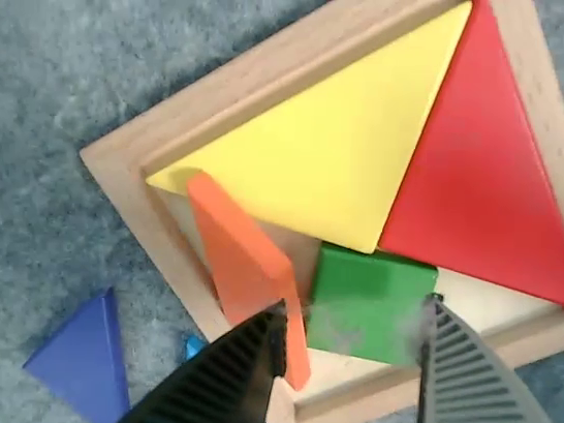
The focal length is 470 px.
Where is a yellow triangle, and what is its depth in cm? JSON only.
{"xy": [331, 145], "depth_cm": 12.5}
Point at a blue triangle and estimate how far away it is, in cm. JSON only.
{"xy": [77, 357], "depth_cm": 15.7}
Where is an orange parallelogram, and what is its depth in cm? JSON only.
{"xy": [243, 264], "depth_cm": 12.0}
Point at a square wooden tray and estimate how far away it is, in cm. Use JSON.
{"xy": [125, 171], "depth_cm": 13.2}
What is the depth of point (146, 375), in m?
0.170
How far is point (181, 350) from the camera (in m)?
0.164
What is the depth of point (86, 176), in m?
0.142
